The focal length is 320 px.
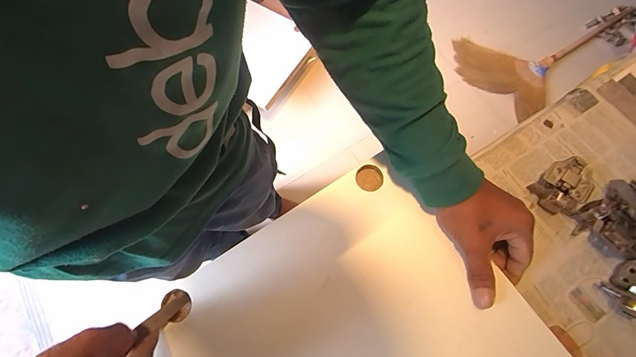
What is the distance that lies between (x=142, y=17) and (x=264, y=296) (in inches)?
11.81

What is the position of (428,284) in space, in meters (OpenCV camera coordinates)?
(0.121, 0.117, 0.354)

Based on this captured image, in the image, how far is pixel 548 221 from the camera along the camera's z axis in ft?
1.33

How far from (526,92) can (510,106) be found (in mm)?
130

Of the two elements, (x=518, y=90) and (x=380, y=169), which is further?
(x=518, y=90)

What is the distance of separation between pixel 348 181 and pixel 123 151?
247 mm

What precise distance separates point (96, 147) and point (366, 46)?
21.7 cm

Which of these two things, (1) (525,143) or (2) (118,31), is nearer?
(2) (118,31)

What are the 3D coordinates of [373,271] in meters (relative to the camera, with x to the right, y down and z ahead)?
(0.063, 0.106, 0.365)

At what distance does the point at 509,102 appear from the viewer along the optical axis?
123.8cm

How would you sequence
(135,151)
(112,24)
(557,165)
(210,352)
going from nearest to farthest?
(112,24)
(135,151)
(210,352)
(557,165)

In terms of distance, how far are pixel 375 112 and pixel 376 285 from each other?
0.19 metres

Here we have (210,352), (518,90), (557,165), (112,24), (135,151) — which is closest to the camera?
(112,24)

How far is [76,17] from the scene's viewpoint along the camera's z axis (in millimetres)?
154

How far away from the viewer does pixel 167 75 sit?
211mm

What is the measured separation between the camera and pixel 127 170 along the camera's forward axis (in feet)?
0.81

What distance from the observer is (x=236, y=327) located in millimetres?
360

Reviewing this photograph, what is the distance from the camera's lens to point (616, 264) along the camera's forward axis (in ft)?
1.27

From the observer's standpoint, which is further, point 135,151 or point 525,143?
point 525,143

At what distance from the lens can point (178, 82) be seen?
22.1 centimetres

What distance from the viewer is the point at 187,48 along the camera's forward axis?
8.01 inches

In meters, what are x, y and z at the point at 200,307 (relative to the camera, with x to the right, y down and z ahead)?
(-0.132, 0.146, 0.363)

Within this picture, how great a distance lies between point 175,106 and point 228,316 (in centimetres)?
24.4
